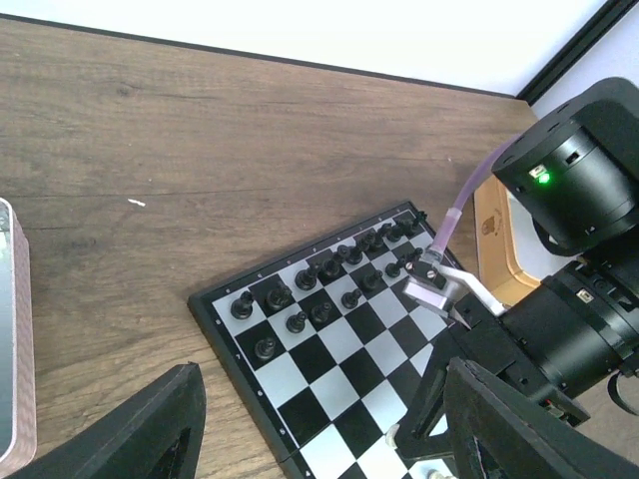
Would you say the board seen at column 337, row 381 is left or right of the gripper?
right

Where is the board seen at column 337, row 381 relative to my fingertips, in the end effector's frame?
1.1 cm right; 16.5 cm down; 17.0 cm forward

